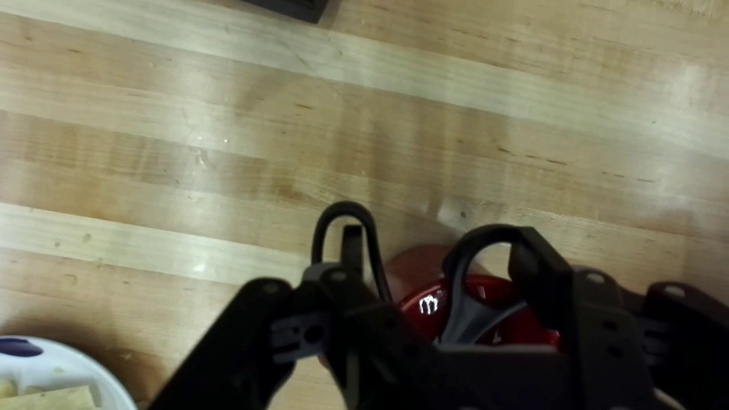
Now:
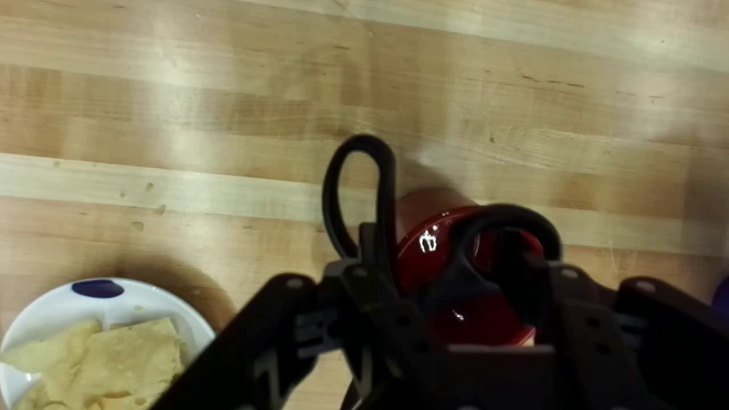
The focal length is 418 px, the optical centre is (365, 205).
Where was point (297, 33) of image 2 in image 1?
[257, 89]
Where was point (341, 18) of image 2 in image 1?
[305, 77]
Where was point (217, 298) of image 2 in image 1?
[150, 365]
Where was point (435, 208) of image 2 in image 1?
moved
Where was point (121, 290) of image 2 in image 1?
[39, 351]
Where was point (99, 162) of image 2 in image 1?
[36, 207]
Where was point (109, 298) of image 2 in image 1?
[26, 357]
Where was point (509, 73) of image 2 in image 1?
[484, 144]
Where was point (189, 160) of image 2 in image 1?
[132, 212]
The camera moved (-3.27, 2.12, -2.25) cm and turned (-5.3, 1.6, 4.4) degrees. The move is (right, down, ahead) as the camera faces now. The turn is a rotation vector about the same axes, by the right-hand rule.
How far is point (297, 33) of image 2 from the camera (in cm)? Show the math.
Same point in image 1: (257, 89)
Lens distortion: small
Without the rotation = (257, 89) rotated by (5.3, -1.6, -4.4) degrees = (231, 55)
Disparity in x = 231 - 297 = -66 px
Pixels from centre = 231 - 365 = -134 px
Depth = (focal length * move right - pixels from centre * move ahead) / disparity = (418 * (-3.27) - (-134) * (-2.25)) / (-66) = (-1366.86 - 301.5) / (-66) = -1668.36 / (-66) = 25.3 cm
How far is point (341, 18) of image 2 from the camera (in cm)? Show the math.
Same point in image 1: (305, 77)
Lens distortion: small
Without the rotation = (305, 77) rotated by (5.3, -1.6, -4.4) degrees = (279, 38)
Disparity in x = 279 - 341 = -62 px
Pixels from centre = 279 - 365 = -86 px
Depth = (focal length * move right - pixels from centre * move ahead) / disparity = (418 * (-3.27) - (-86) * (-2.25)) / (-62) = (-1366.86 - 193.5) / (-62) = -1560.36 / (-62) = 25.2 cm
